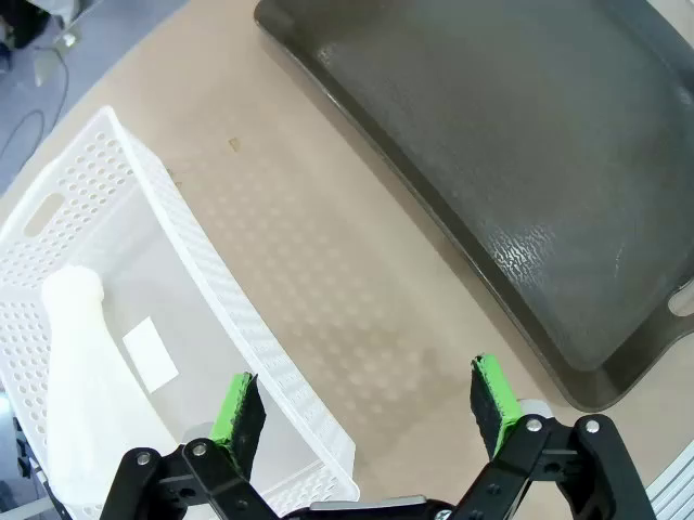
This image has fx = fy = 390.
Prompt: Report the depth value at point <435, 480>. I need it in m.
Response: about 0.231 m

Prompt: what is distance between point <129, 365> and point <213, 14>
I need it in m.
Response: about 0.318 m

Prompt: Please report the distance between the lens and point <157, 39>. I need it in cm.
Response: about 30.9 cm

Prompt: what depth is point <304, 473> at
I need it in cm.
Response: about 23.5 cm

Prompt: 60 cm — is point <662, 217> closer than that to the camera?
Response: yes

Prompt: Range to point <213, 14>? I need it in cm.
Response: about 30.1 cm

